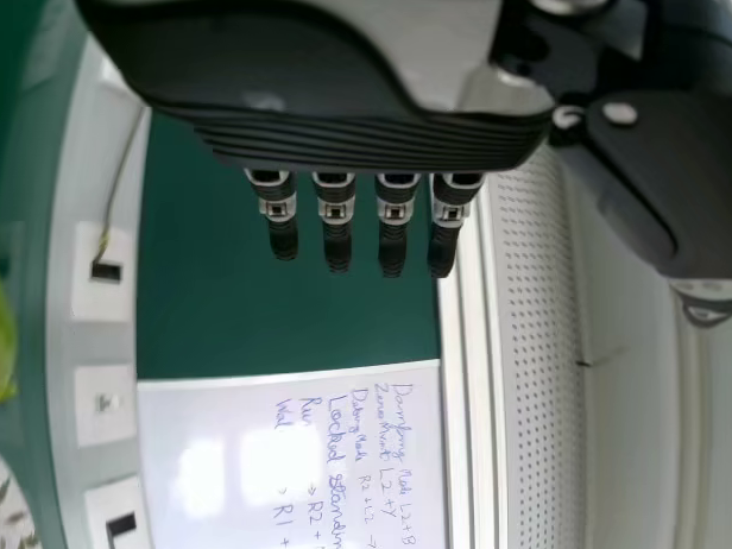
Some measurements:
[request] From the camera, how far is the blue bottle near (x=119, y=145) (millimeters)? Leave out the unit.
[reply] Not found.
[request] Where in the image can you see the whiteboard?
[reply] (x=222, y=467)
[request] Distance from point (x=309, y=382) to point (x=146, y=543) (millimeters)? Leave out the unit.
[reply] 293
